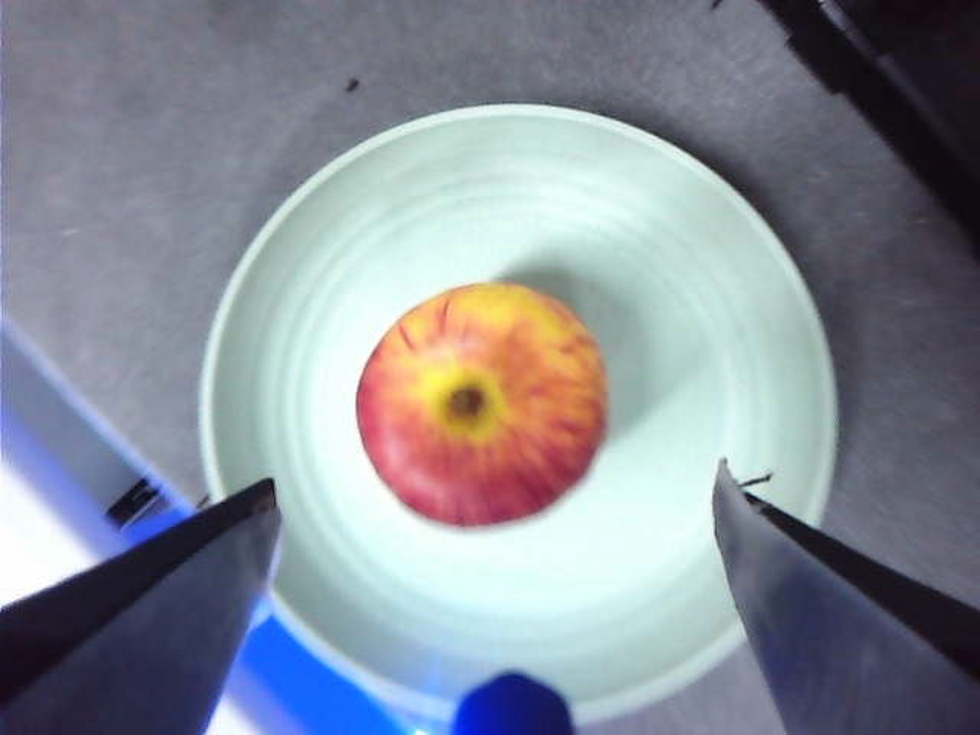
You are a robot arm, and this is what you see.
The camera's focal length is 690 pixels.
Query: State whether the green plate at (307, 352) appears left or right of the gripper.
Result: left
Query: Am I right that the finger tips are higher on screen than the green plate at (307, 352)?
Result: no
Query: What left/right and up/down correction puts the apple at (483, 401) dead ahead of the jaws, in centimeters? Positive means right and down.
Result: -0.5, 0.0
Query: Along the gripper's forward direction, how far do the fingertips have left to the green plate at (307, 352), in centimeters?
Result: 10.9
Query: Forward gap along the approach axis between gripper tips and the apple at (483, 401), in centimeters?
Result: 4.5
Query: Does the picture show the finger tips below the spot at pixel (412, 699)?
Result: no
